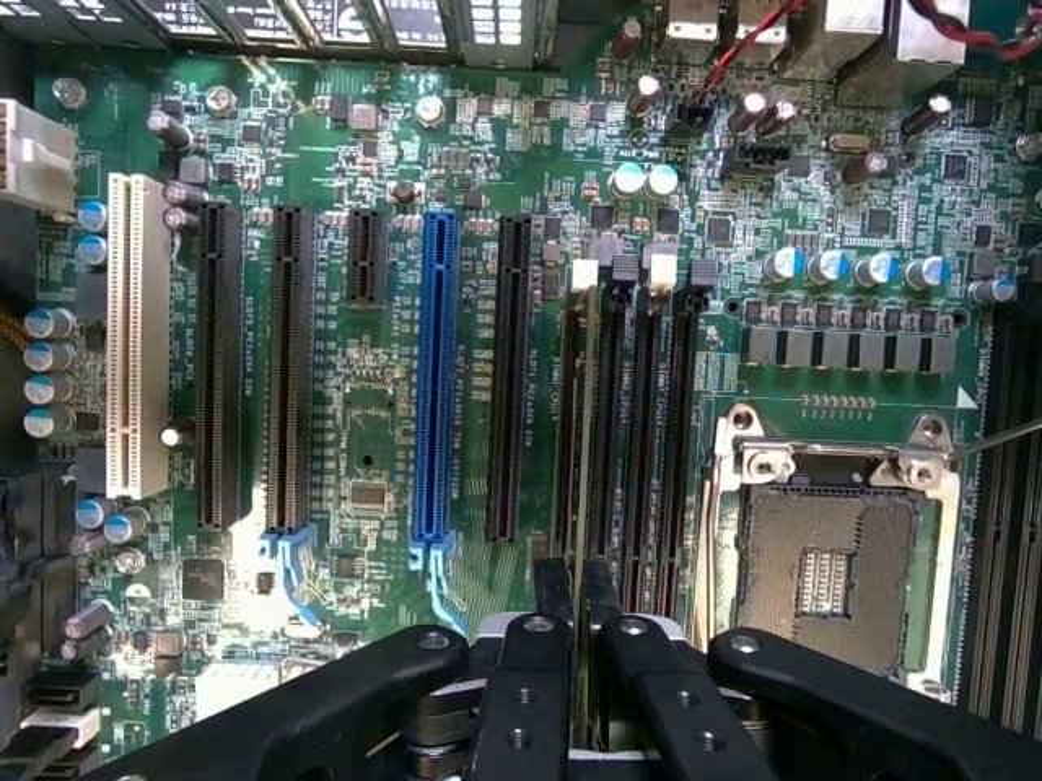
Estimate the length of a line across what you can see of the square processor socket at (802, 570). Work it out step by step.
Real size ≈ 4.9 cm
Edges: (743, 563), (906, 584)
Size in the image = √((906 - 743)² + (584 - 563)²) = 164 px
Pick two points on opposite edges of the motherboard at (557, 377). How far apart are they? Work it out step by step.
Real size ≈ 26.6 cm
Edges: (56, 404), (988, 354)
Size in the image = √((988 - 56)² + (404 - 354)²) = 933 px
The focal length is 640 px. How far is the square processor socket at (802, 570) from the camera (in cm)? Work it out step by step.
Depth = focal length × real size / size in the image = 640 × 4.9 / 164 = 19.1 cm
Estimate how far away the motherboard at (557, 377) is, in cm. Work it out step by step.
Depth = focal length × real size / size in the image = 640 × 26.6 / 933 = 18.2 cm
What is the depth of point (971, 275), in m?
0.181
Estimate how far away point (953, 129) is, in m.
0.179
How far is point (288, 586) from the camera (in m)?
0.170
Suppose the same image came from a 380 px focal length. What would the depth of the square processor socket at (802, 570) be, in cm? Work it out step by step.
Depth = focal length × real size / size in the image = 380 × 4.9 / 164 = 11.4 cm
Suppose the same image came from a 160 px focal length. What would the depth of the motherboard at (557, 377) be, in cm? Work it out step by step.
Depth = focal length × real size / size in the image = 160 × 26.6 / 933 = 4.6 cm
